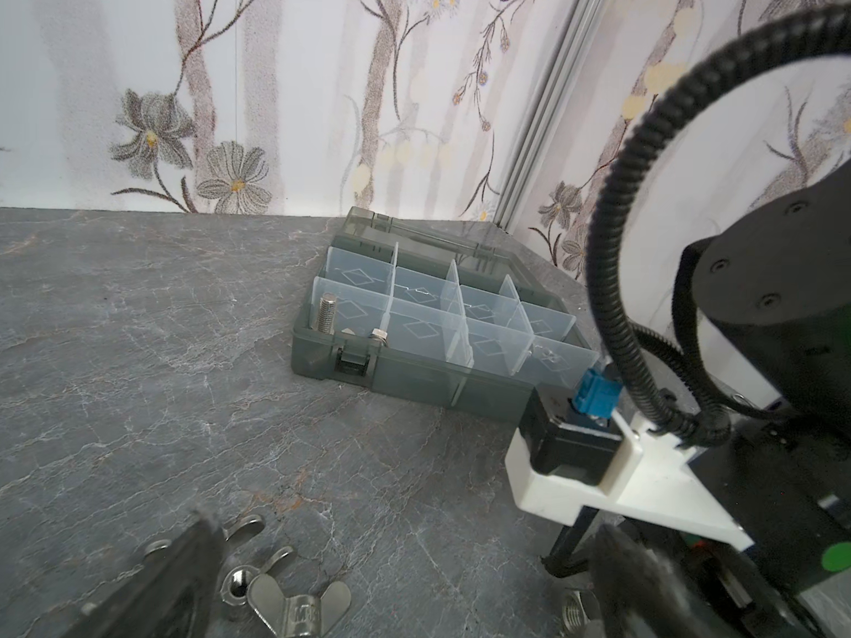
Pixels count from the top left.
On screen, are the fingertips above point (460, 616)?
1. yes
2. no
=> 1
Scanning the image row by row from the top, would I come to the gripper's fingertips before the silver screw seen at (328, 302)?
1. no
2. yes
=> 1
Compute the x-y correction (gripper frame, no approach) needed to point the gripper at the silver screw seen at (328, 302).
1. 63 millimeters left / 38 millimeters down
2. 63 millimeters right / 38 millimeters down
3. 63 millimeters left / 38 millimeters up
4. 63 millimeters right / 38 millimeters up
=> 1
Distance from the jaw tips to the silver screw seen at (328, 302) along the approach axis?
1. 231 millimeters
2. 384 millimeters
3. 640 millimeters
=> 1
